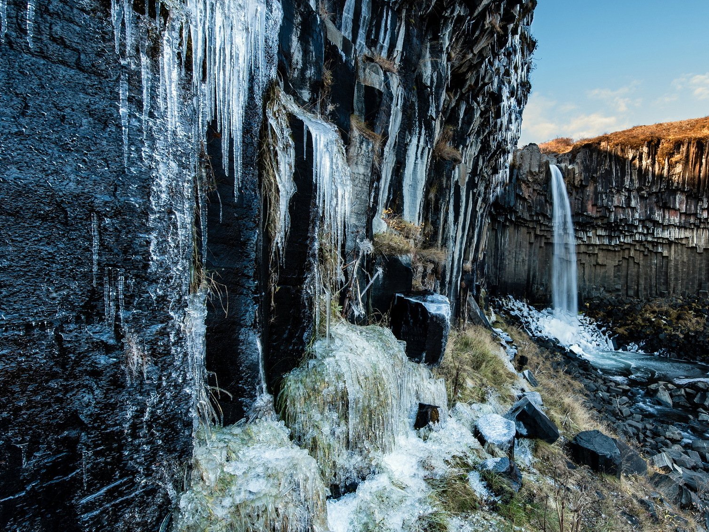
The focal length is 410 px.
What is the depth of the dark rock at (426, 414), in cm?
462.9
